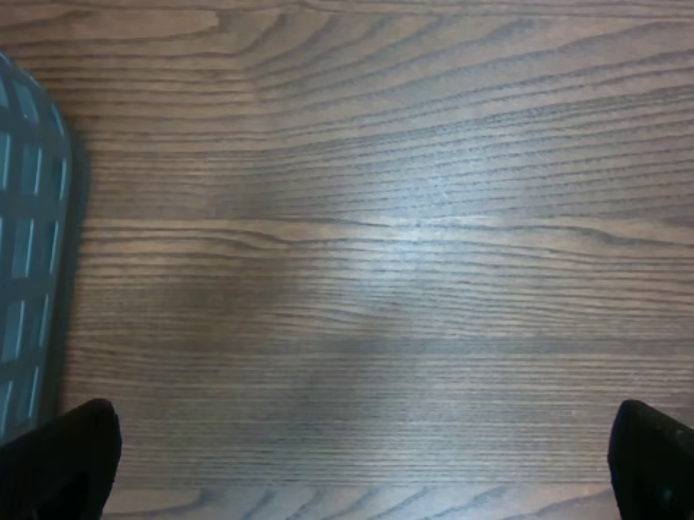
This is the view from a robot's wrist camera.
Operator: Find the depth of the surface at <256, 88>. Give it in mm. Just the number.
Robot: 280
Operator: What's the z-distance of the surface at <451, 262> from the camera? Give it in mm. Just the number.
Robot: 281
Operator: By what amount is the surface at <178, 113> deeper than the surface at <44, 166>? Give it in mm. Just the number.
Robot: 64
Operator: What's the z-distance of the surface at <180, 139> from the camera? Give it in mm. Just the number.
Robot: 280
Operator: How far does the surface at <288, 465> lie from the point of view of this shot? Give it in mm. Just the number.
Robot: 284
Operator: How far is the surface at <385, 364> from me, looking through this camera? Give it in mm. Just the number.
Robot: 282
